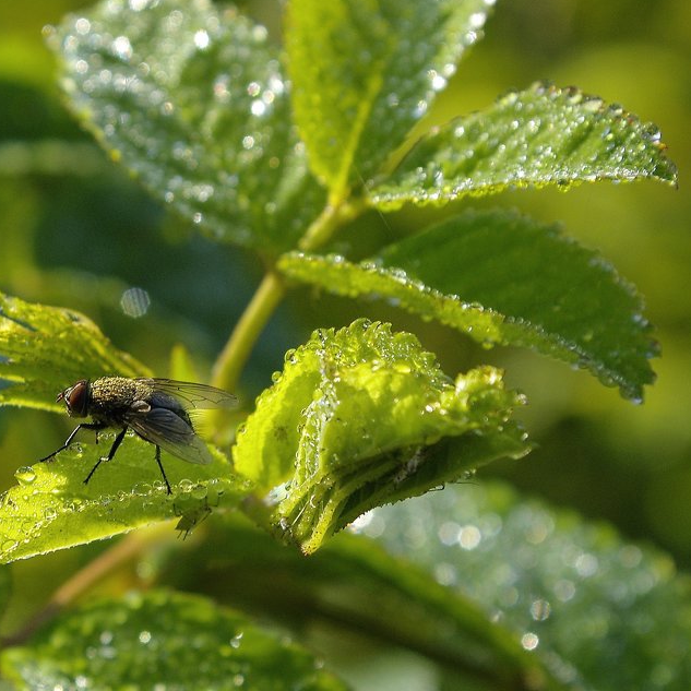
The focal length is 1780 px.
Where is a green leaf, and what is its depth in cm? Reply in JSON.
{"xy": [508, 293], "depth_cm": 8.9}
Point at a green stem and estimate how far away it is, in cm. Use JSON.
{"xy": [273, 297], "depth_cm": 9.8}
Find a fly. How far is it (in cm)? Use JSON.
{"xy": [144, 415], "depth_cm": 8.7}
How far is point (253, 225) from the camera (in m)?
0.099
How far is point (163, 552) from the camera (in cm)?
10.6
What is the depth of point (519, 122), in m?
0.089
